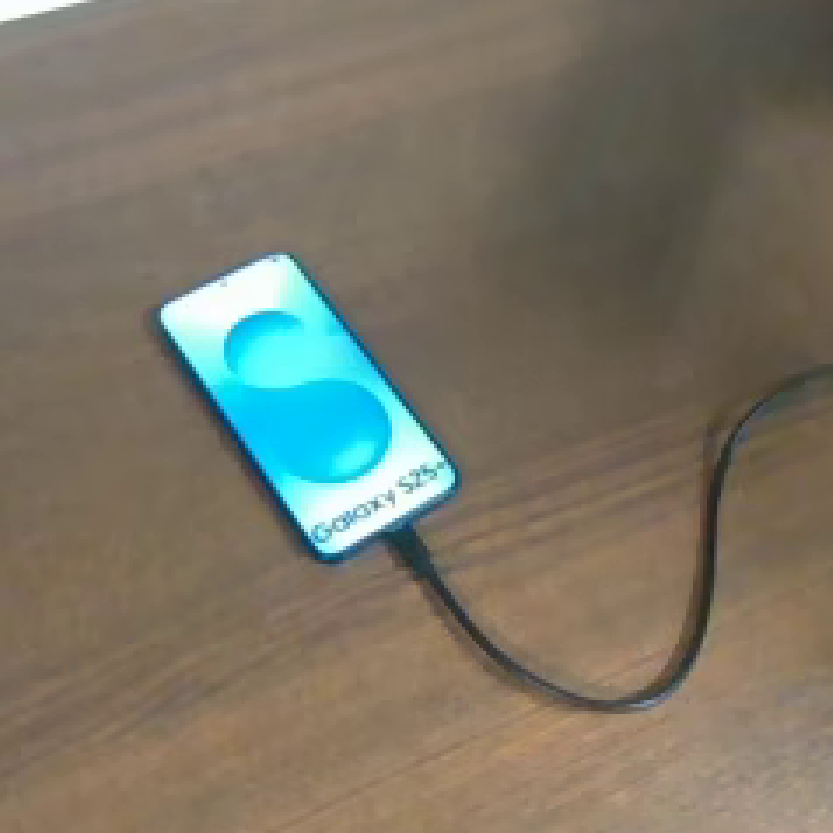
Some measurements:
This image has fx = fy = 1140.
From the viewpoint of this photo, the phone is 51.7 cm away.
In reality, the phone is 7.4 cm wide.
